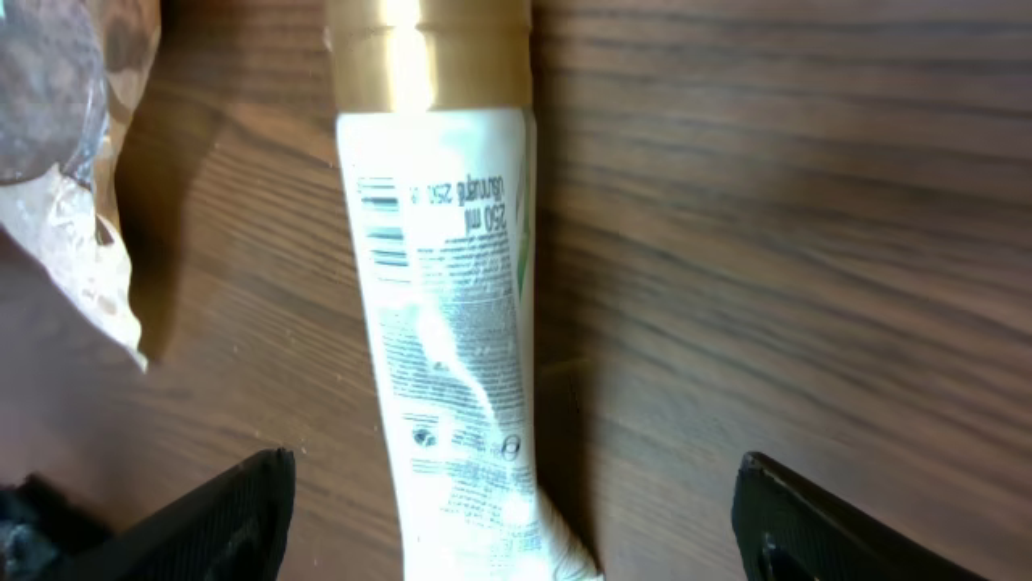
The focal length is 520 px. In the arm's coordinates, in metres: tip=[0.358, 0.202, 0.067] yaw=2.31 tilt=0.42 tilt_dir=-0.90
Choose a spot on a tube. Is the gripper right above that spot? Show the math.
Tube: pixel (431, 55)
Spot straight below the gripper: (612, 316)
Gap right in the picture ≈ -0.035 m
Gap up in the picture ≈ 0.071 m
Picture right, in the arm's axes = (cos(yaw), sin(yaw)) = (cos(2.31), sin(2.31)) = (-0.674, 0.739)
Picture up, in the arm's axes = (-sin(yaw), cos(yaw)) = (-0.739, -0.674)
Move = gap right * picture right + gap up * picture up = -0.035 * (-0.674, 0.739) + 0.071 * (-0.739, -0.674) = (-0.029, -0.074) m
Target = tip + move = (0.358, 0.202) + (-0.029, -0.074) = (0.329, 0.128) m
Length of the move = sqrt((-0.029)^2 + (-0.074)^2) = 0.079 m
Lined up (within 0.02 m)? 0.079 >= 0.02, so no
